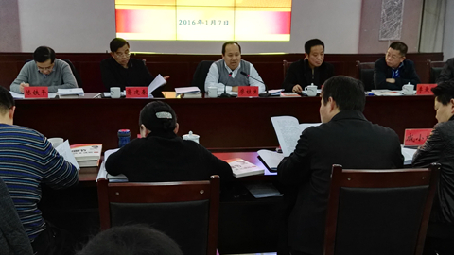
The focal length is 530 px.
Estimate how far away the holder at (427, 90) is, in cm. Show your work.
Endpoints: (416, 85), (436, 85)
True size ≈ 18.8 cm
Size in the image = 436 - 416 = 20 px
Depth = focal length × true size / size in the image = 530 × 18.8 / 20 = 498.2 cm
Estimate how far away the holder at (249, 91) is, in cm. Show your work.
Endpoints: (237, 91), (258, 91)
True size ≈ 19.0 cm
Size in the image = 258 - 237 = 21 px
Depth = focal length × true size / size in the image = 530 × 19.0 / 21 = 479.5 cm
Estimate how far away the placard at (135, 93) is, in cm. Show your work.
Endpoints: (125, 92), (148, 92)
True size ≈ 20.0 cm
Size in the image = 148 - 125 = 23 px
Depth = focal length × true size / size in the image = 530 × 20.0 / 23 = 460.9 cm
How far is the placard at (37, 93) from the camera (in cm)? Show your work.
Endpoints: (23, 92), (48, 92)
True size ≈ 22.0 cm
Size in the image = 48 - 23 = 25 px
Depth = focal length × true size / size in the image = 530 × 22.0 / 25 = 466.4 cm
